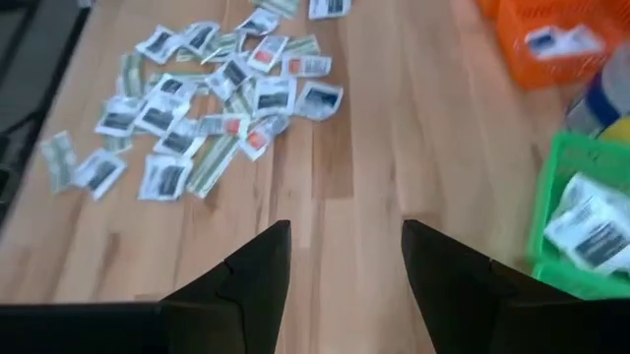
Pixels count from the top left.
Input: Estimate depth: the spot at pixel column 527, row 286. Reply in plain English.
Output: Roughly 6.1 cm from the viewpoint.
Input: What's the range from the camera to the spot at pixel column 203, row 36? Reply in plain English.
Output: 43.6 cm or so.
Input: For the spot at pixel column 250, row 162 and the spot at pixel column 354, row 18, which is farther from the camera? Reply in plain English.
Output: I think the spot at pixel column 354, row 18.
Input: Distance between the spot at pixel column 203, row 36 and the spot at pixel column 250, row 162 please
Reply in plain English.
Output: About 21.4 cm apart.
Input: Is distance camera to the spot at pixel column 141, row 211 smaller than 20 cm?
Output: No
